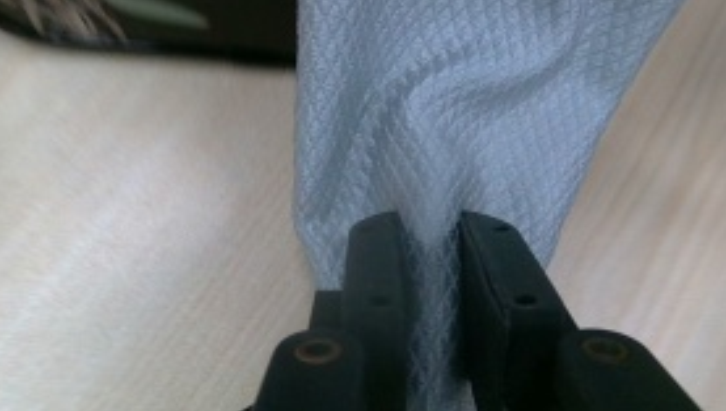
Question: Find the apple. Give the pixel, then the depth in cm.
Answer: not in view

